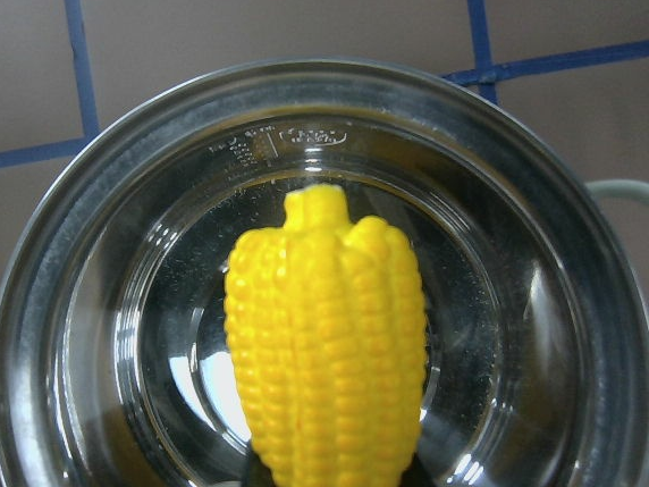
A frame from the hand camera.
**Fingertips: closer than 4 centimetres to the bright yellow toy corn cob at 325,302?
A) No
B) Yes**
A)

